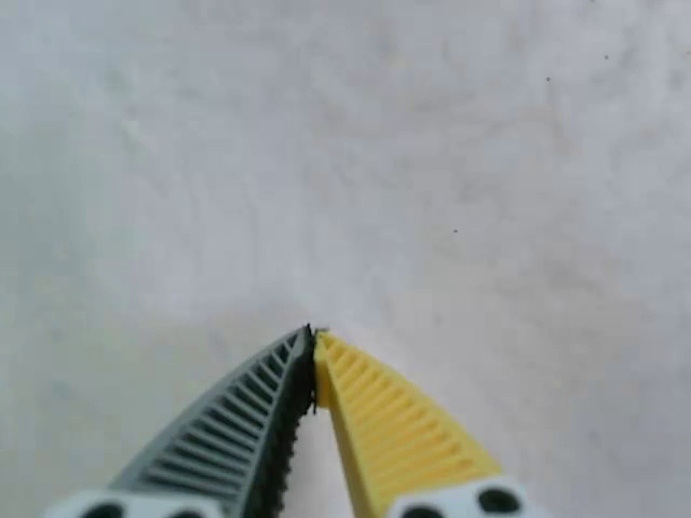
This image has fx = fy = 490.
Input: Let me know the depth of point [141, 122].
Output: Approx. 0.158 metres
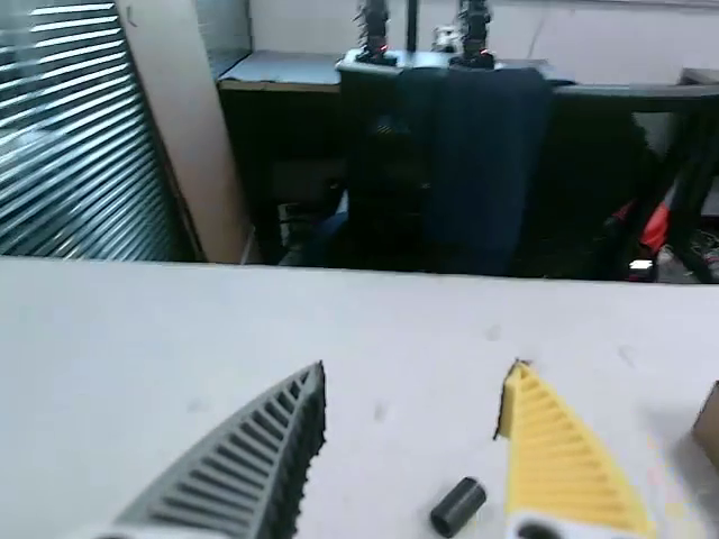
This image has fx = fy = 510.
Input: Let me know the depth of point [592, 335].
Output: Approx. 0.439 metres
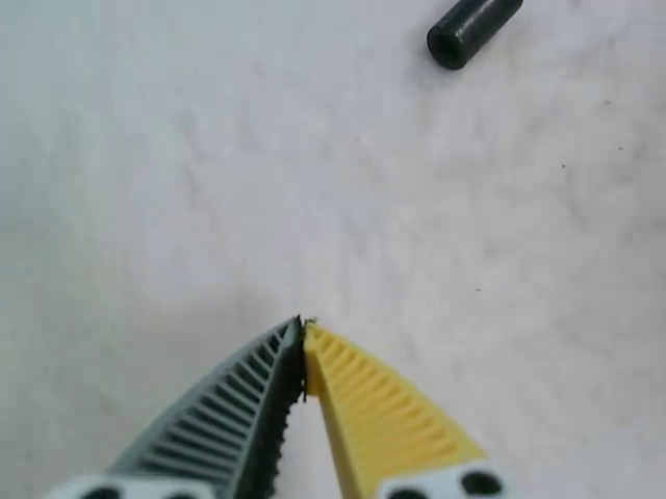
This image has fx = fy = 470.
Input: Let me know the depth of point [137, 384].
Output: Approx. 0.151 metres
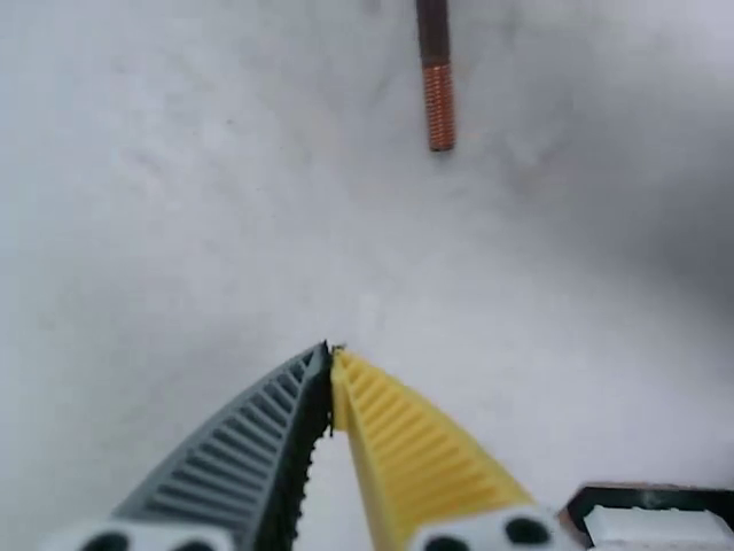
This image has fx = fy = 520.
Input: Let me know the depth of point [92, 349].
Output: Approx. 0.232 metres
